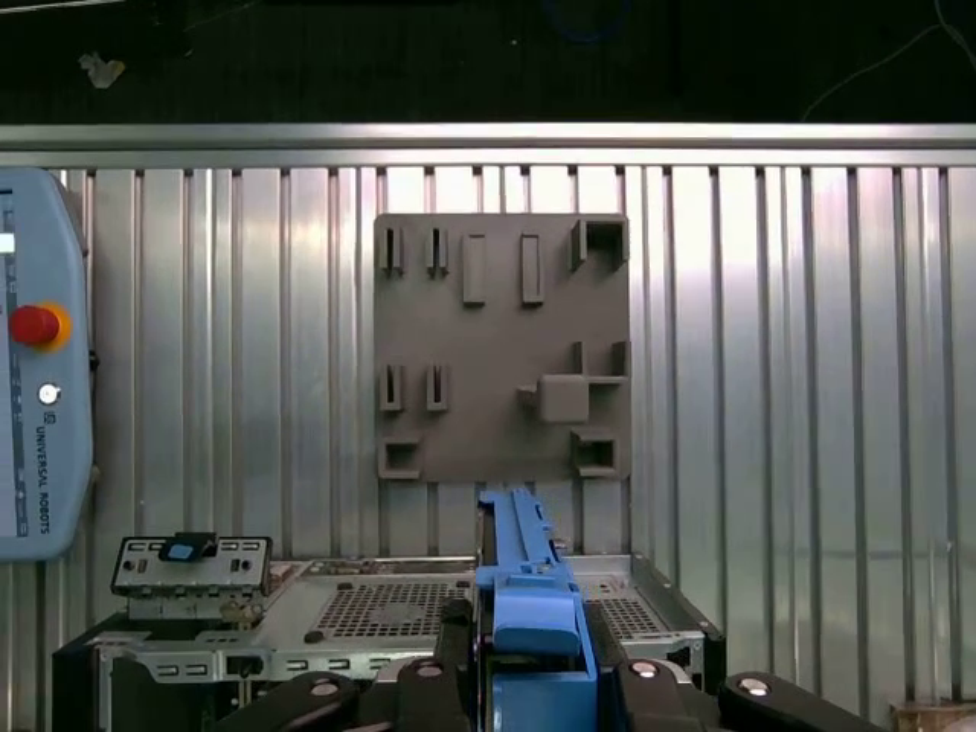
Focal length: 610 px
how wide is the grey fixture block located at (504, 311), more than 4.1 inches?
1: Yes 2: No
1
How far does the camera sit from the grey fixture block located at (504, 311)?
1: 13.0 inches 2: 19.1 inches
2
